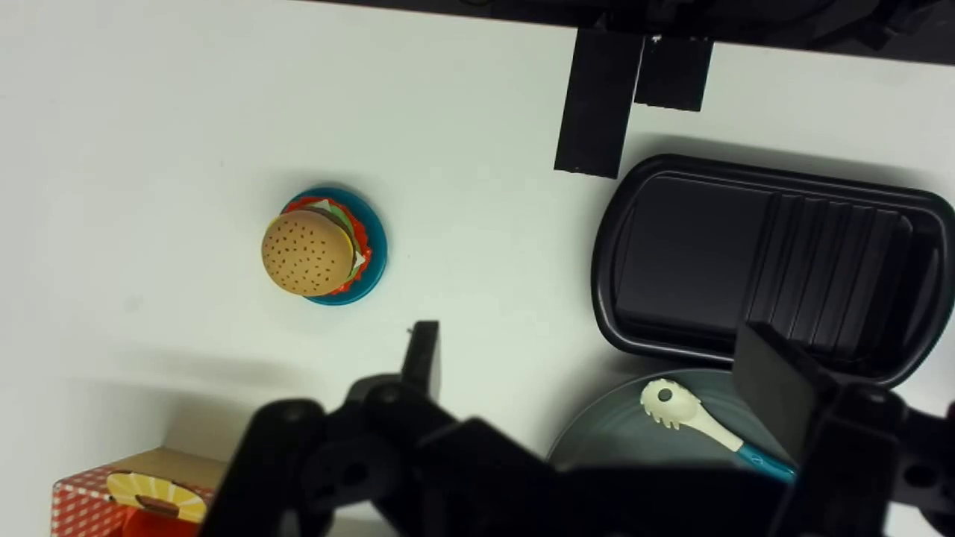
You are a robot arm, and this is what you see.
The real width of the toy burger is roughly ten centimetres.
